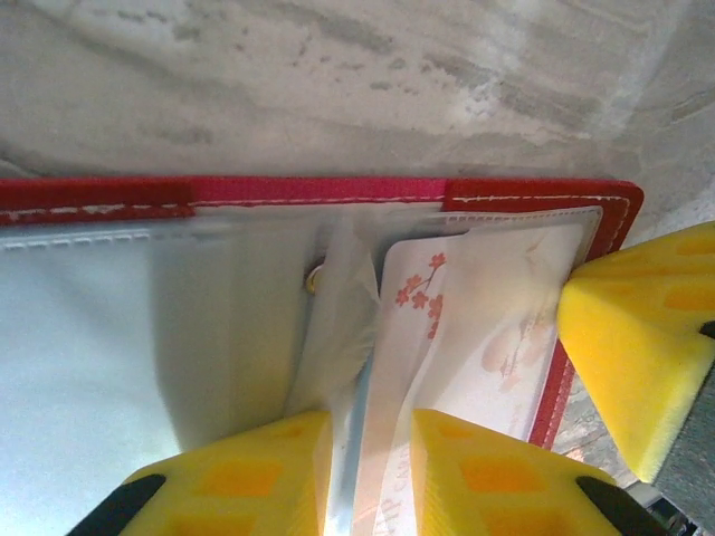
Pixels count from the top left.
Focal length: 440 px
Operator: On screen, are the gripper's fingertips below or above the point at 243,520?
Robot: above
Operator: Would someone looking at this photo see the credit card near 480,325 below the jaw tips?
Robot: no
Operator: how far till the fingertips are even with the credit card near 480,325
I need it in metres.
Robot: 0.016 metres
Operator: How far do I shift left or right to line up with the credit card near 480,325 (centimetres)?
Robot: 2.5 centimetres to the right
